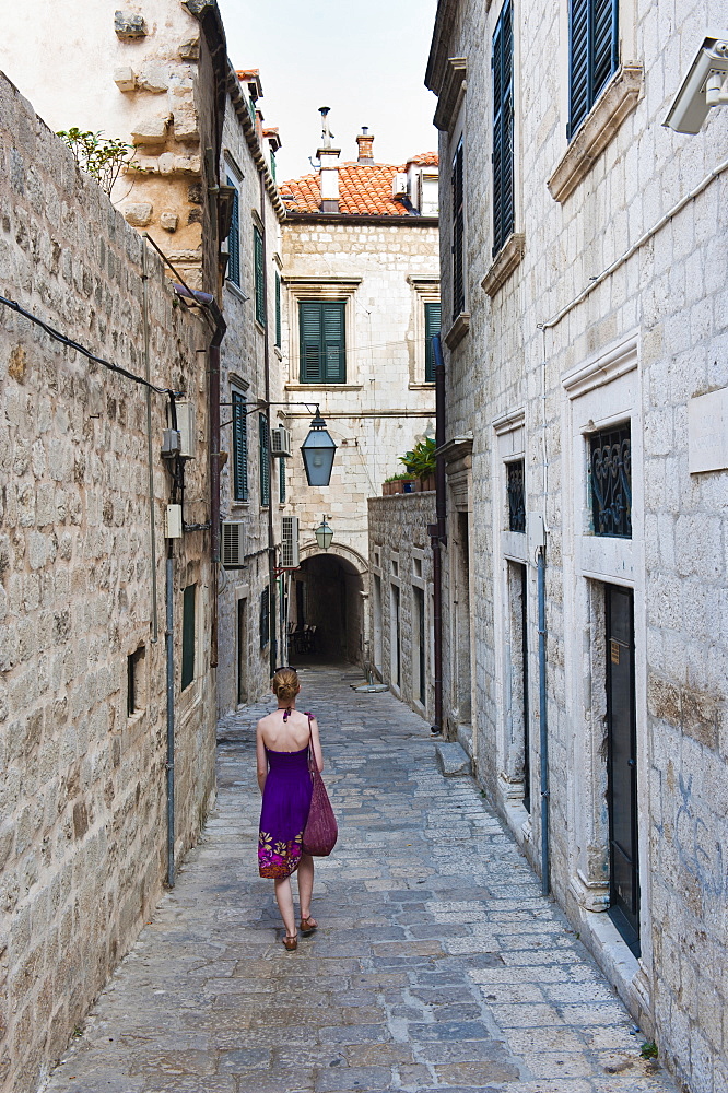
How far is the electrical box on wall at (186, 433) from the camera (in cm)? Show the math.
Endpoints: (185, 402), (186, 457)
Real span ≈ 37.2 cm
Span in the image = sqrt((186 - 185)^2 + (457 - 402)^2) = 55 px
Focal length ≈ 940 px
Distance from the camera = focal length * real span / span in the image = 940 * 37.2 / 55 = 635.8 cm
